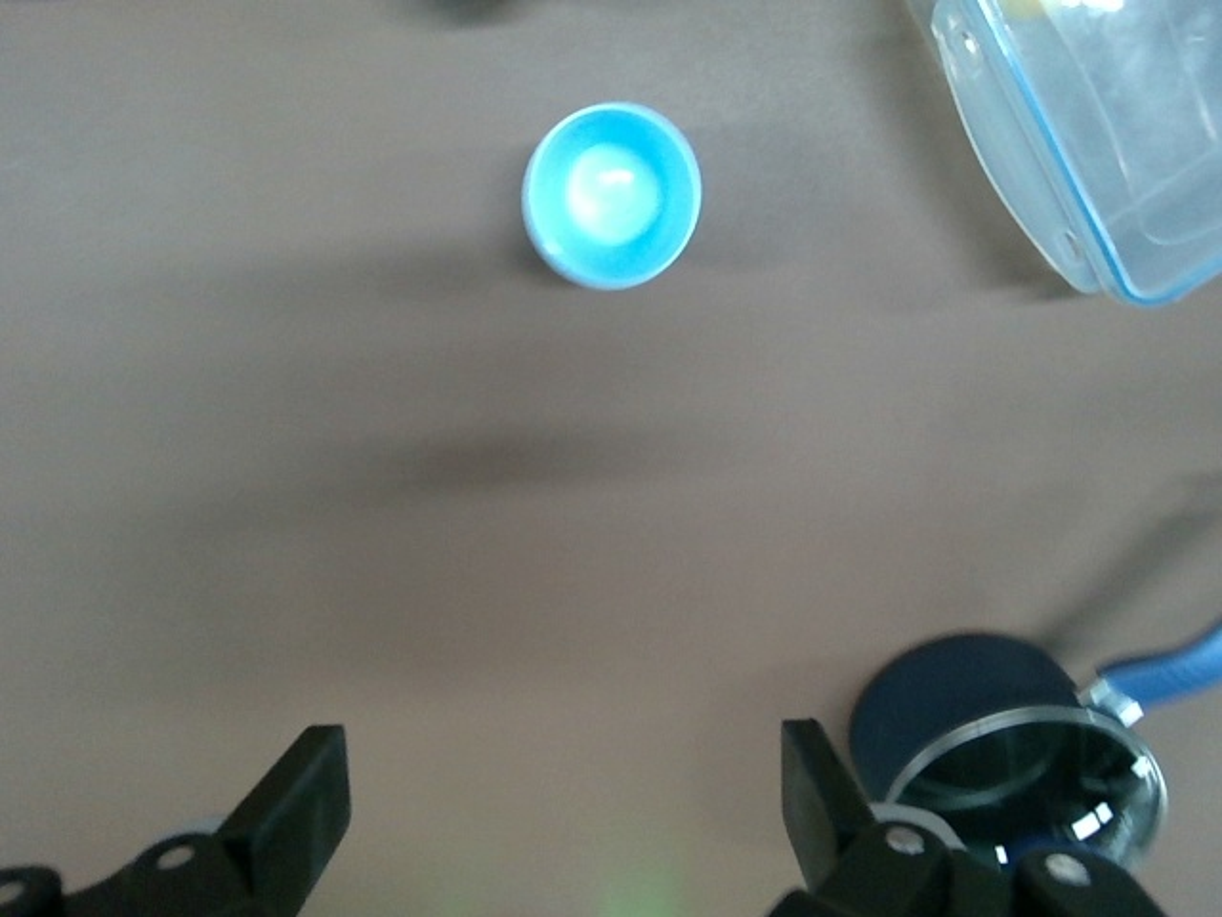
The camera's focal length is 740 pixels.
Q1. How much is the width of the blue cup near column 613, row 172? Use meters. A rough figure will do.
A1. roughly 0.08m

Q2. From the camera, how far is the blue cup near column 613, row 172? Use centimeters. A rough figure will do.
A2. Looks like 39cm.

